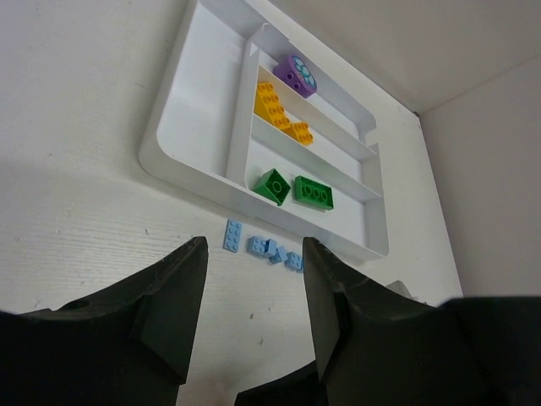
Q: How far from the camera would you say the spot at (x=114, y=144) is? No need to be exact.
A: approximately 29 cm
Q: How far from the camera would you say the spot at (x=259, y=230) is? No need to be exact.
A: approximately 37 cm
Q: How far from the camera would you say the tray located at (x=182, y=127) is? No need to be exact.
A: approximately 34 cm
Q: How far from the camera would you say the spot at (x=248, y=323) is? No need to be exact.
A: approximately 32 cm
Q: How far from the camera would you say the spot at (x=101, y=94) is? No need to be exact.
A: approximately 29 cm
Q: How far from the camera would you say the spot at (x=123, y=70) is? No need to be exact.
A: approximately 32 cm
